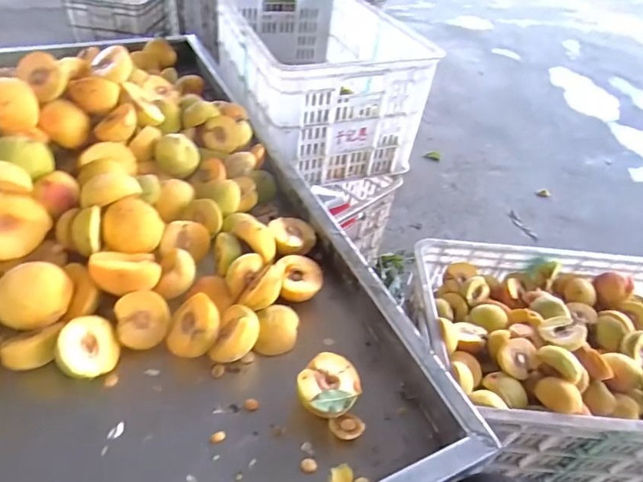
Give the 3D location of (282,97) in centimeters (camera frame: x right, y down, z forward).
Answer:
(-7.4, -26.6, 81.9)

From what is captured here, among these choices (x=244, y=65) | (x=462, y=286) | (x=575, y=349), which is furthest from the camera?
(x=244, y=65)

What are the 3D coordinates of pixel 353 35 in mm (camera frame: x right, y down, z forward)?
(89, -577, 1248)

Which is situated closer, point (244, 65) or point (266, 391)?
point (266, 391)

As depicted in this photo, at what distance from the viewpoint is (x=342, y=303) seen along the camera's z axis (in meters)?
0.591

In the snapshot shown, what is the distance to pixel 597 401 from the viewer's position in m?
0.725

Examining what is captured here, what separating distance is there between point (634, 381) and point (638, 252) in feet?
3.237

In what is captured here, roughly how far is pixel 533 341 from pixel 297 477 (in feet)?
1.649

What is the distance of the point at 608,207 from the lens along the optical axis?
5.409ft

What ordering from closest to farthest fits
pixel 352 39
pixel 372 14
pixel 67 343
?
pixel 67 343
pixel 372 14
pixel 352 39

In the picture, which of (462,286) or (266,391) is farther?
(462,286)

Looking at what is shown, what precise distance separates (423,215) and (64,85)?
3.600ft

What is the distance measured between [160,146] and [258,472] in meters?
0.494

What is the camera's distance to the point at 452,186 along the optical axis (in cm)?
158.4

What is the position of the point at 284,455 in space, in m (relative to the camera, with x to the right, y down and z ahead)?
(-0.037, 0.213, 0.439)

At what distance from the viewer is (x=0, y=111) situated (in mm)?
548

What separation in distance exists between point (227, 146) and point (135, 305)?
0.356 meters

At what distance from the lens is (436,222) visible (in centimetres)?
143.5

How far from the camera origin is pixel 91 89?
2.090 ft

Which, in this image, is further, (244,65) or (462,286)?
(244,65)

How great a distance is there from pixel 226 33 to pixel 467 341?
35.71 inches

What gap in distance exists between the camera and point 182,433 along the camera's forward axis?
439mm

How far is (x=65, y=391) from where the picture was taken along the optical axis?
0.462m
